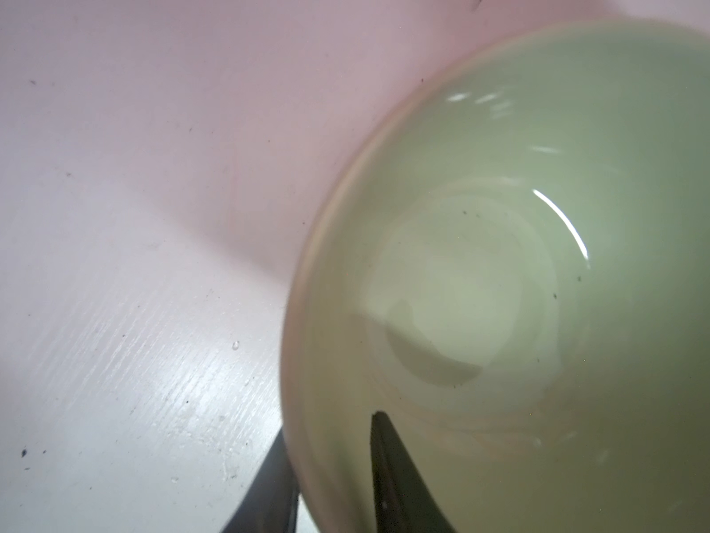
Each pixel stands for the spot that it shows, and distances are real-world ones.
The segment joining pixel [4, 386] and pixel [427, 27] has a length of 0.23 m.
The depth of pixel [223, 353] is 0.13 m.
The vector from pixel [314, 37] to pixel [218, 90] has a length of 0.04 m.
